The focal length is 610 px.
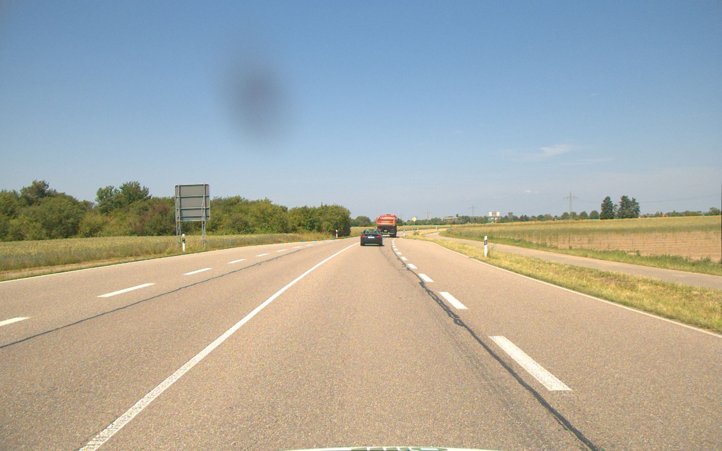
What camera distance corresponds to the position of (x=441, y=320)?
10.3 meters

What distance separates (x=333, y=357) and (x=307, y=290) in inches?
300

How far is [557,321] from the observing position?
1020 centimetres

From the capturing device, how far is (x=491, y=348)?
7835 mm

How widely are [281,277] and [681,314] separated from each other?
10962 millimetres

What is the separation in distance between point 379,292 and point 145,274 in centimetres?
874

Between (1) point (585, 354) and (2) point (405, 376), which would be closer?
(2) point (405, 376)

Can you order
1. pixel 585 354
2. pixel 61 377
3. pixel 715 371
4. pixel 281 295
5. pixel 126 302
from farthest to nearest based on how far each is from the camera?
pixel 281 295
pixel 126 302
pixel 585 354
pixel 715 371
pixel 61 377

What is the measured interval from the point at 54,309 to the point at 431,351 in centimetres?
733

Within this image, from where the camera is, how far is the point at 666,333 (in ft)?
30.2

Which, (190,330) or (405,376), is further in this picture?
(190,330)

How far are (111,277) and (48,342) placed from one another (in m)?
10.8

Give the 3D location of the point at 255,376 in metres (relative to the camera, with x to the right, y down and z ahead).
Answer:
(-1.14, 1.52, 6.24)

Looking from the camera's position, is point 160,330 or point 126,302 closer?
point 160,330

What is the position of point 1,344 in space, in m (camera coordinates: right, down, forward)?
(-4.68, 1.50, 7.78)

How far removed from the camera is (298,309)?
37.0 ft

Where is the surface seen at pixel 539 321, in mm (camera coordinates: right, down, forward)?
(2902, 1601, 10227)

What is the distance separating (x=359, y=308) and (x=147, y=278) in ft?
28.5

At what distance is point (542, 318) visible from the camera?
34.5 ft

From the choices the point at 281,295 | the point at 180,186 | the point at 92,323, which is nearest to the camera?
the point at 92,323

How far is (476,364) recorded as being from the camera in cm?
691

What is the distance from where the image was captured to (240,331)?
886 cm

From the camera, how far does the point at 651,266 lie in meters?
24.5
